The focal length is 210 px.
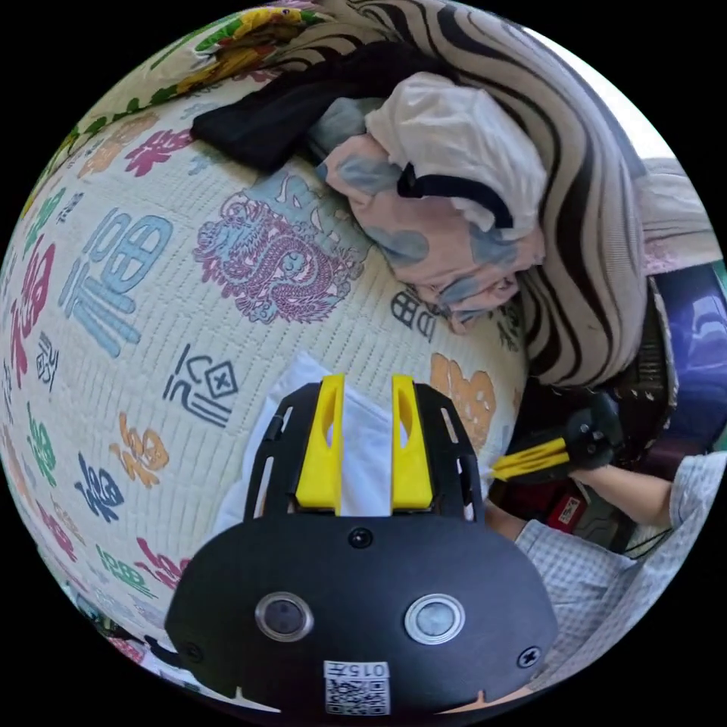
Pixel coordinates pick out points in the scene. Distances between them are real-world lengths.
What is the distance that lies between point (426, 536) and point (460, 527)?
1.0cm

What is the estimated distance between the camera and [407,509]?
0.06 metres

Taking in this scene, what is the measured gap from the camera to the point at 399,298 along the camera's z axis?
24.3 cm

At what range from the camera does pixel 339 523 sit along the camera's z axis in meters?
0.05

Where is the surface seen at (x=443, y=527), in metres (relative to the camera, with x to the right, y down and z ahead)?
(0.020, 0.043, 0.046)

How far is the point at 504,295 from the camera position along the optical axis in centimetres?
24.3

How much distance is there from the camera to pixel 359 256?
223mm

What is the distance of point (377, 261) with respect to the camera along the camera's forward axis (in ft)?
0.76

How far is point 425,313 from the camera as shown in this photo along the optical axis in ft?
0.85

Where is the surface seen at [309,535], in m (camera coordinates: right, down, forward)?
(-0.015, 0.044, 0.045)

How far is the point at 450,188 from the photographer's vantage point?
0.13 metres

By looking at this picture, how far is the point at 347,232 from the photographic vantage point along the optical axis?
0.22 meters

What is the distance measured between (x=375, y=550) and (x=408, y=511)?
0.02 m

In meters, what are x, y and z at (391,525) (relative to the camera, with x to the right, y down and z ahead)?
(0.006, 0.042, 0.048)
